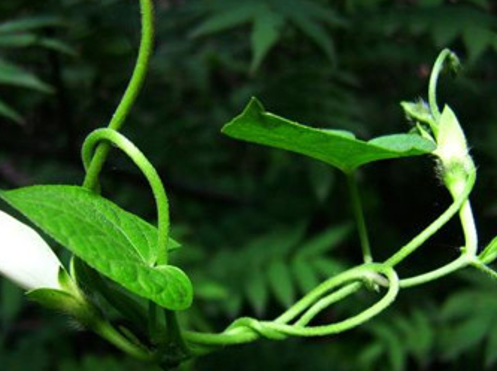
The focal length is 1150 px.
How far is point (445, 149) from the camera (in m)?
0.270
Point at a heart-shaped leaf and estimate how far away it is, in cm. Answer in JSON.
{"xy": [321, 140], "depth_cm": 25.3}
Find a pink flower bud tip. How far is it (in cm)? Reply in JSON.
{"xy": [5, 243], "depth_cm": 24.0}
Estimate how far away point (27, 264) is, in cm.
24.4
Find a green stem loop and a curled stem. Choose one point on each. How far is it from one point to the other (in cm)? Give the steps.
Green stem loop: pixel (317, 306), depth ≈ 26.2 cm
Curled stem: pixel (144, 169), depth ≈ 24.1 cm
Gap across the image ≈ 4.8 cm
Depth gap = 26.2 − 24.1 = 2.1 cm
Distance = √(gap across the image² + depth gap²) = √(4.8² + 2.1²) = 5.2 cm
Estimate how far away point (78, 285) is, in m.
0.253
